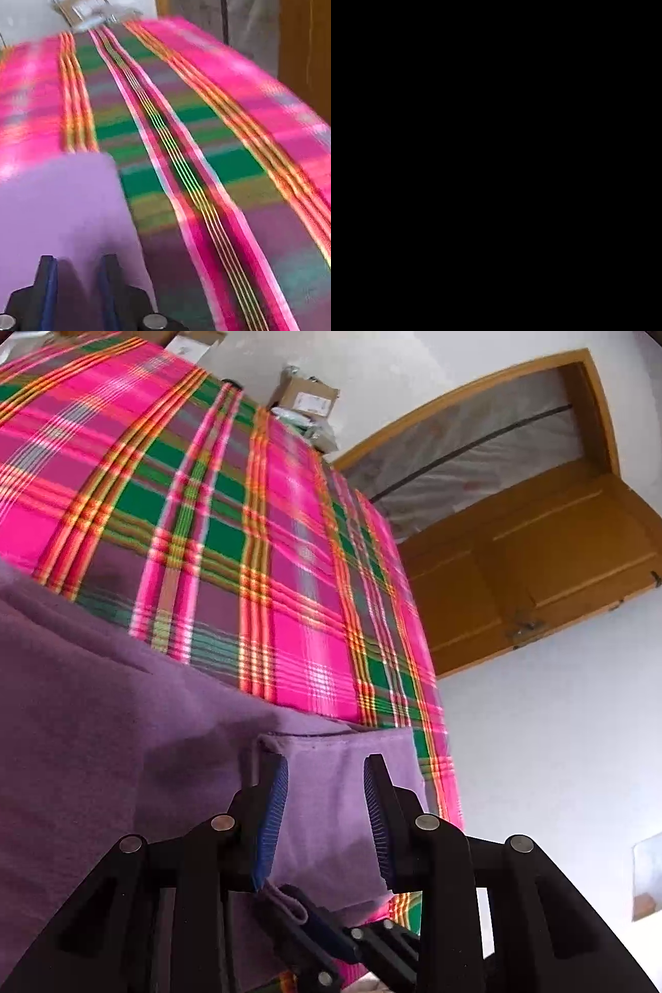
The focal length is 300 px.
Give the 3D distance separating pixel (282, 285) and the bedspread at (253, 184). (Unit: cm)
7.9
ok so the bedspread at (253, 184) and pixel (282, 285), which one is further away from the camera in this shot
bedspread at (253, 184)
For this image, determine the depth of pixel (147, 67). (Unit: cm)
38.5
